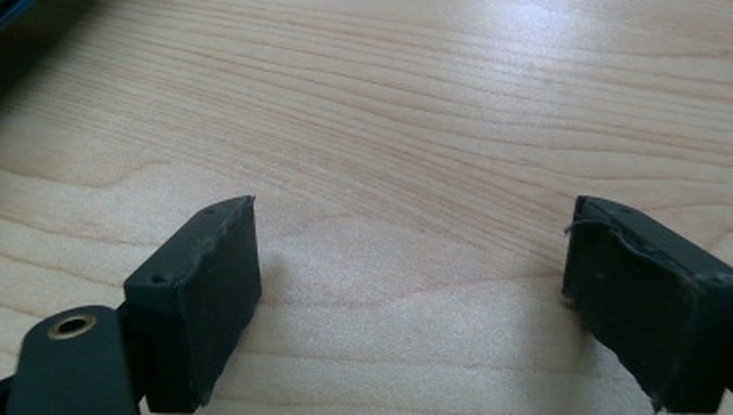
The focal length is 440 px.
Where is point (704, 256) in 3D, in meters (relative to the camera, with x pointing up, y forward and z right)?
(-0.007, 0.064, 0.051)

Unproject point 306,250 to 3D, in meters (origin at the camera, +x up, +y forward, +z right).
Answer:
(-0.011, 0.109, -0.015)

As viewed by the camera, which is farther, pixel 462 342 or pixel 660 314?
pixel 462 342

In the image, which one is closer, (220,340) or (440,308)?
(220,340)

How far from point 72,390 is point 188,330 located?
0.015m

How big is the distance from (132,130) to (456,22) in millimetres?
109

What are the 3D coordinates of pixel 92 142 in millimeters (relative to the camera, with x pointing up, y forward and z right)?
(19, 127, -79)

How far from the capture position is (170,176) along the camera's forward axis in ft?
0.394

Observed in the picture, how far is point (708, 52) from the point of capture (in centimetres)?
13.7

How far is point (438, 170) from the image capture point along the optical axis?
0.119 m

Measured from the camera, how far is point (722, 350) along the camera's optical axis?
6.0cm

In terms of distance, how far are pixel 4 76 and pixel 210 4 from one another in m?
0.069

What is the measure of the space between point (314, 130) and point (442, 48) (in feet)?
0.170

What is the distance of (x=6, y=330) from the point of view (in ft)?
0.334

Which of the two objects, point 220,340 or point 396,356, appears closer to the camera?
point 220,340

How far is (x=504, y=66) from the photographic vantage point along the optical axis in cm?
13.6

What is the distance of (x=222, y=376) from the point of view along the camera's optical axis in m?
0.096

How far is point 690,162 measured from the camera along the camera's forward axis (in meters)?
0.117

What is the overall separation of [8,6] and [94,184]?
0.173 feet

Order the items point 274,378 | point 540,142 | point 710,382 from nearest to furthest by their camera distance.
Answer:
point 710,382 → point 274,378 → point 540,142

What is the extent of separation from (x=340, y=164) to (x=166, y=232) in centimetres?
4.8

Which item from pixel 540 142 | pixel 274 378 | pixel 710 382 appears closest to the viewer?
pixel 710 382

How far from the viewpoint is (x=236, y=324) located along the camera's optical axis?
0.264 ft
